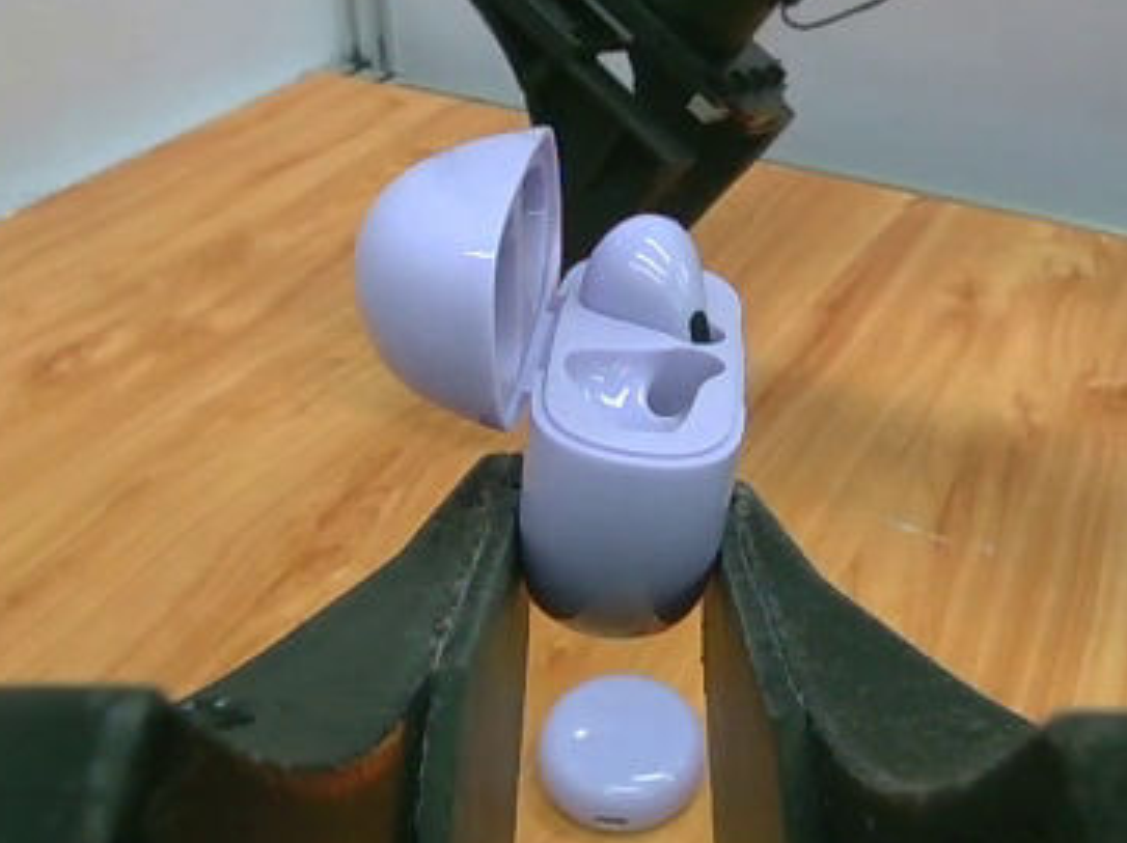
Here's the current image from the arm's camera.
Q1. From this vantage point, how far off is the earbud at pixel (x=642, y=278)? Round it.
A1. 5 inches

Q2. For a 1.2 inches opening, is the earbud at pixel (x=642, y=278) narrow enough?
A2. yep

Q3. From where this photo was taken, how far away is the lavender charging case? Round it.
A3. 5 inches

